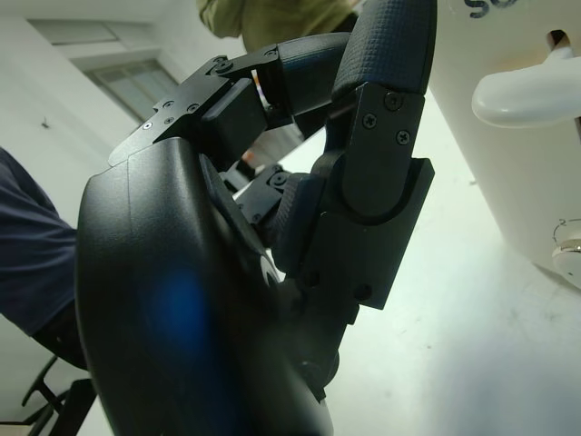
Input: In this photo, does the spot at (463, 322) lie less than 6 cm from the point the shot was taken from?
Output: no
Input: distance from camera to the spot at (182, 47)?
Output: 315.2 cm
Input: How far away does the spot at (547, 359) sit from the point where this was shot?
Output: 11.8 cm
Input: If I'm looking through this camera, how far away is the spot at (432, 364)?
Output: 15.1 cm
